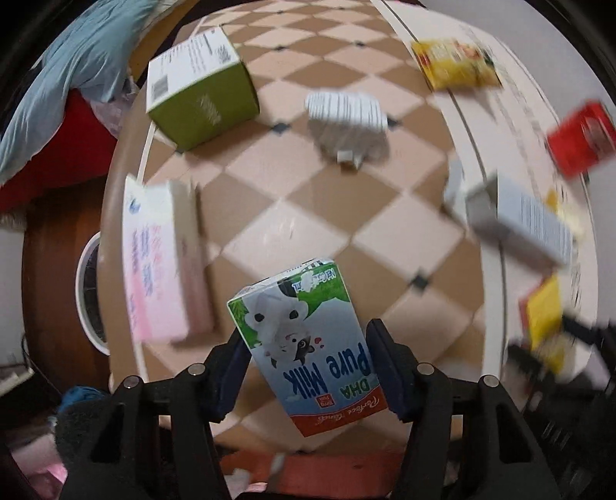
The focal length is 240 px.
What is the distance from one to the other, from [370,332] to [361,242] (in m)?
0.056

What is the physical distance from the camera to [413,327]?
0.421ft

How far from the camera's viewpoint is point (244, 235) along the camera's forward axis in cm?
14.1

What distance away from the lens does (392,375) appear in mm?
73

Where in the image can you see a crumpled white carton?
(346, 119)

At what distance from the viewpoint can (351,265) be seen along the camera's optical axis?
13.5cm

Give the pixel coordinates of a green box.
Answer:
[200,89]

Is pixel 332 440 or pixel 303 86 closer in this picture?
pixel 332 440

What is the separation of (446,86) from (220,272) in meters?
0.241

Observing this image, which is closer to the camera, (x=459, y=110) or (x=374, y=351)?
(x=374, y=351)

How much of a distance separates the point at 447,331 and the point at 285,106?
19.3cm

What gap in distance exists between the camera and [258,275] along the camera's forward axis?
0.138 meters

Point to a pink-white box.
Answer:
[158, 262]

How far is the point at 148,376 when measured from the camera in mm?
137

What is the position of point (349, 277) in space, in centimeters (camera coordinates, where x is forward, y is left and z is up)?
(13.4, -2.2, -0.9)

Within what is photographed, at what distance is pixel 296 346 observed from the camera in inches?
3.65

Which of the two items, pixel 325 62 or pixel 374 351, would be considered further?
pixel 325 62

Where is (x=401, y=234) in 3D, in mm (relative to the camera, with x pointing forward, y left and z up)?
(134, -55, 17)

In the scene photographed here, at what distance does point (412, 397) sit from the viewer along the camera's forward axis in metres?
0.060

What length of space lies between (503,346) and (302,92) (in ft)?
0.799
